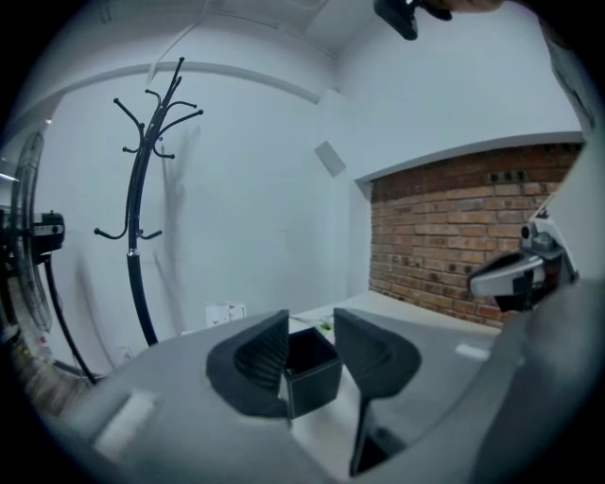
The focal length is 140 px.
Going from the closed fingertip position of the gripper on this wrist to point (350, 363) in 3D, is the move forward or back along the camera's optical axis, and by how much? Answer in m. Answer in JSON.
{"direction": "back", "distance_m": 0.034}

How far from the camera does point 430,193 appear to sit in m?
0.576

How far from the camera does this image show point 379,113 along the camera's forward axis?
631 mm

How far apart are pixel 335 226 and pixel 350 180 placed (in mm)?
314

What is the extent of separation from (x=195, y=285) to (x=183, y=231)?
26.4cm

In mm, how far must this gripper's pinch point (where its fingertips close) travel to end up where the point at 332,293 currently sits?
904

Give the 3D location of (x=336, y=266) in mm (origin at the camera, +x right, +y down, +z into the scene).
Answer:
(192, 177, 922)

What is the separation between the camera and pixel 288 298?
808mm

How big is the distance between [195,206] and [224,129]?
0.445 meters

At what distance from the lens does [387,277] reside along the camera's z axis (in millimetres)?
799

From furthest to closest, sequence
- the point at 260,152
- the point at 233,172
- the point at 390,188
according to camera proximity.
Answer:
the point at 390,188 > the point at 260,152 > the point at 233,172

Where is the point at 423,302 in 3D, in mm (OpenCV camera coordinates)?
(612, 329, 588)

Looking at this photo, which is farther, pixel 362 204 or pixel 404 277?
pixel 362 204

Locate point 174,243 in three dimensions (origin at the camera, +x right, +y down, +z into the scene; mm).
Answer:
(-606, 19, 515)

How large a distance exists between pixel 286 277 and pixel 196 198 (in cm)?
62.5

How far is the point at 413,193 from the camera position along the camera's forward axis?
2.166 feet

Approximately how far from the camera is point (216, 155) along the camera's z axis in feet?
1.940

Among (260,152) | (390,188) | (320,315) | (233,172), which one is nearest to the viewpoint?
(320,315)

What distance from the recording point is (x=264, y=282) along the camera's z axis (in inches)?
28.94

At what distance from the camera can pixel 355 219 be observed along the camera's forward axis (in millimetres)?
862

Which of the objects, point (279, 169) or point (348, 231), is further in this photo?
point (348, 231)

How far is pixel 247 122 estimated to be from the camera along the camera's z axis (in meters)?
0.649

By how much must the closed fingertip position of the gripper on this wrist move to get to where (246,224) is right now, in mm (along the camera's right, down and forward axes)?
(-314, -129, 576)

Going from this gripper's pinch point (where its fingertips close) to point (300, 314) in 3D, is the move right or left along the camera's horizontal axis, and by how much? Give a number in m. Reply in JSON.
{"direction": "left", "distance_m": 0.032}

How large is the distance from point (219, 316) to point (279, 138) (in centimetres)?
92.3

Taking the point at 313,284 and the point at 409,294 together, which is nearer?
the point at 409,294

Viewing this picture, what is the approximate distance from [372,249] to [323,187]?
528mm
